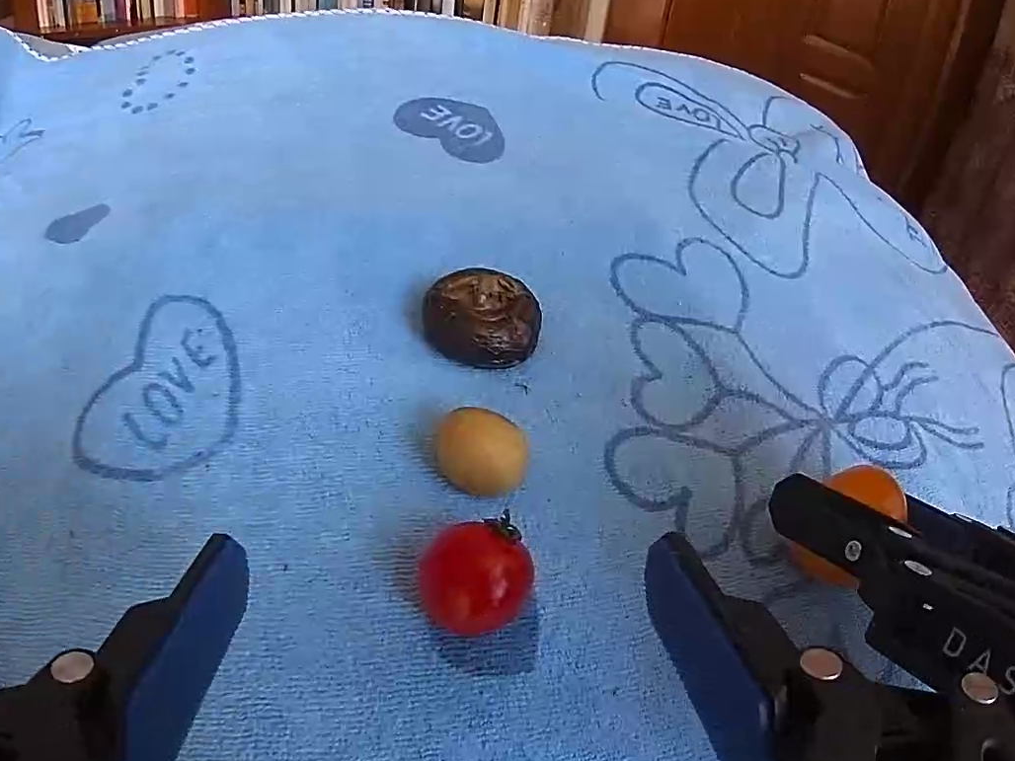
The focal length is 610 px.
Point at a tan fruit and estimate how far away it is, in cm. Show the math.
Position in the image: (480, 450)
Endpoints: (432, 452), (528, 452)
Size in pixels = 528 − 432 = 96 px
True size ≈ 2.8 cm
Depth = focal length × true size / size in pixels = 610 × 2.8 / 96 = 17.8 cm
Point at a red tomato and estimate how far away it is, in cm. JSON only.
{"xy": [477, 576], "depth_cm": 14.1}
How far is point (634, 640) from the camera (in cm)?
15.2
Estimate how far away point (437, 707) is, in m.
0.137
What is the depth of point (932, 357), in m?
0.250
